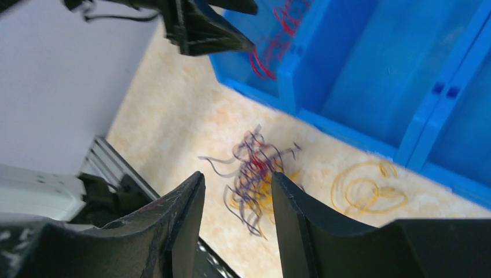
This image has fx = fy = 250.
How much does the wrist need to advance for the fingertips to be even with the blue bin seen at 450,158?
83 millimeters.

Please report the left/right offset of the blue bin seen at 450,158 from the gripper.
That's 235 millimeters right.

